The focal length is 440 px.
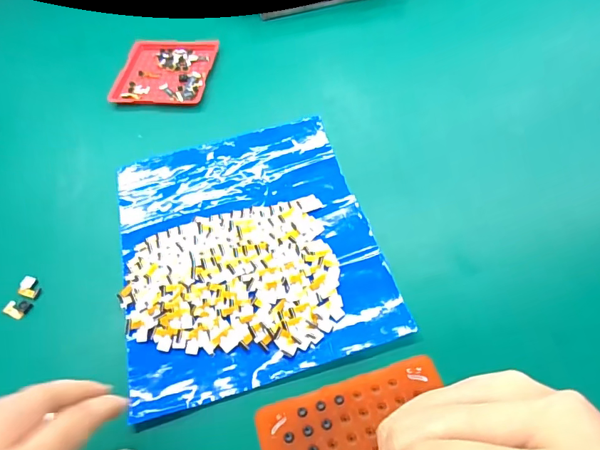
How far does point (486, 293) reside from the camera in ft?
1.016

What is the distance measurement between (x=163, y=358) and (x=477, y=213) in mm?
260

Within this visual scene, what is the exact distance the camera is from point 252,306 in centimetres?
31.8

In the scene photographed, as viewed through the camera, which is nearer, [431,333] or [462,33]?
[431,333]

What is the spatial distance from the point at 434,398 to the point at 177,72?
1.441 feet

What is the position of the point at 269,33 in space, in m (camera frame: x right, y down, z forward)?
(-0.035, -0.217, 0.500)

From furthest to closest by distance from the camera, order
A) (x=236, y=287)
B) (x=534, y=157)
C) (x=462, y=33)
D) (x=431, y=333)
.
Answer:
(x=462, y=33) > (x=534, y=157) > (x=236, y=287) > (x=431, y=333)

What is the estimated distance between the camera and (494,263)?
1.069ft

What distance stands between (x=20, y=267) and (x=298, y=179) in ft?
0.777

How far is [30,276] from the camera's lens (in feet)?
1.141

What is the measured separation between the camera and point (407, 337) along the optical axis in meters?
0.295

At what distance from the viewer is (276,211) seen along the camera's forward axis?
36.4 cm

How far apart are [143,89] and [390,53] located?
0.267 meters

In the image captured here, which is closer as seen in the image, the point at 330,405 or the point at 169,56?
the point at 330,405

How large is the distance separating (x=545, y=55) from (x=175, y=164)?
0.387 m

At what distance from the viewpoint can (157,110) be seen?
45.2 cm

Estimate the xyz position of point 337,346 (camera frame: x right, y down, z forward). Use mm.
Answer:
(25, 82, 298)

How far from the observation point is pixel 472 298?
307 mm

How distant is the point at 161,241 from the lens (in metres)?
0.356

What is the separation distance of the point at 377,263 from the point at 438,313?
5.8 cm

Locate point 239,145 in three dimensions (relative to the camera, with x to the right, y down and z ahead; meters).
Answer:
(-0.057, -0.074, 0.411)

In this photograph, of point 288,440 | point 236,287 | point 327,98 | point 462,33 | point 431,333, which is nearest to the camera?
point 288,440
